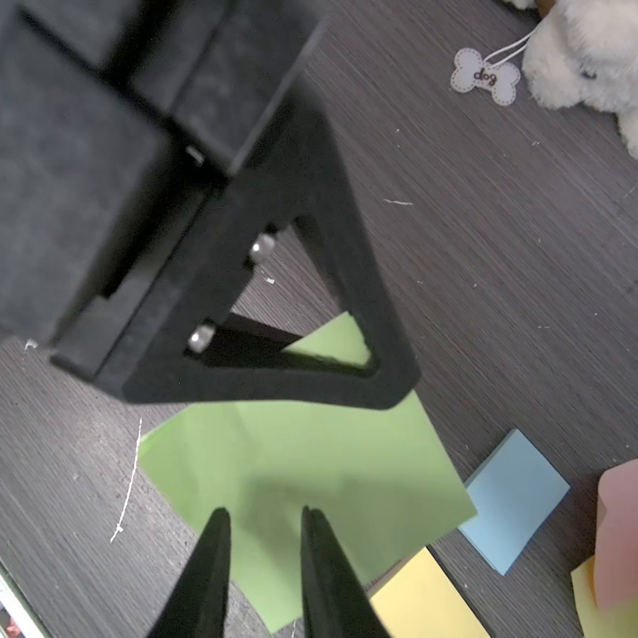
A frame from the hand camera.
If you kept only the pixel columns with index below width / 2, would the yellow paper page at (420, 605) still be visible? Answer: No
If you had to nudge the yellow paper page out of the gripper's reach, which direction, right or left, in the camera frame would you nudge it? Answer: Right
